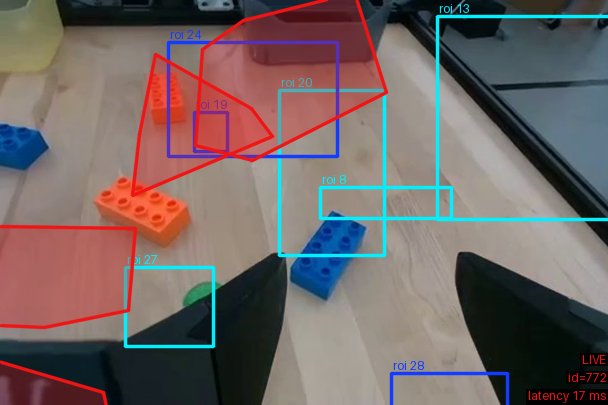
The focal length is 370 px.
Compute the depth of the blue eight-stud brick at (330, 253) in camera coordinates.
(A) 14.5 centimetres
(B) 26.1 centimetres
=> B
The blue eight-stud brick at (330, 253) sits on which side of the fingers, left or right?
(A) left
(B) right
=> A
